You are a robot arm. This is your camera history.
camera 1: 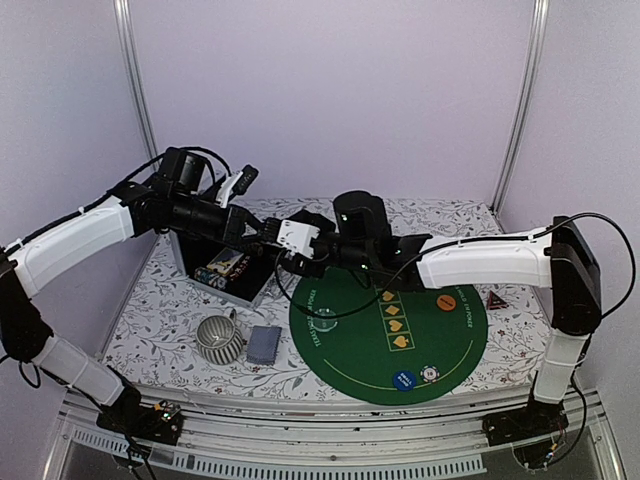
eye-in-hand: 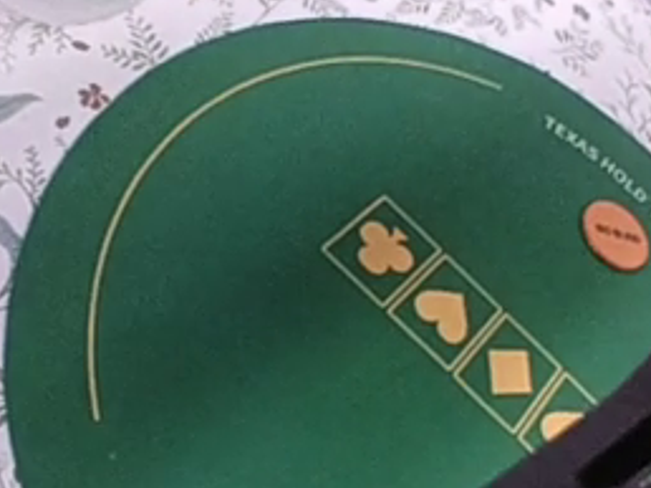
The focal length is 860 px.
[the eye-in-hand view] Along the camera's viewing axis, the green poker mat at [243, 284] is 403 mm out.
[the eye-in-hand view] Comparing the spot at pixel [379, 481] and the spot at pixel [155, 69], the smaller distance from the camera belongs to the spot at pixel [379, 481].
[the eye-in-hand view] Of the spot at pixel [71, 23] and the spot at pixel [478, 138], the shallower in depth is the spot at pixel [71, 23].
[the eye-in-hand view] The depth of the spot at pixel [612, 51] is 633 mm.
